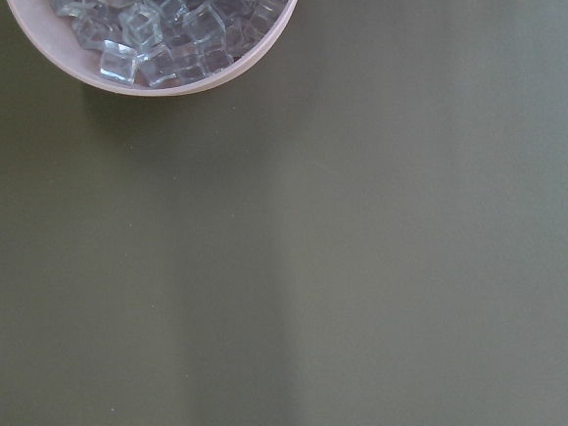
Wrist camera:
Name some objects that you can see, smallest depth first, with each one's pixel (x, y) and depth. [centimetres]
clear ice cube: [118, 63], 30.7 cm
clear ice cube: [139, 23], 30.8 cm
clear ice cube: [237, 44], 31.1 cm
clear ice cube: [203, 23], 31.1 cm
clear ice cube: [91, 31], 31.1 cm
clear ice cube: [213, 56], 31.2 cm
clear ice cube: [188, 67], 31.3 cm
clear ice cube: [156, 66], 31.4 cm

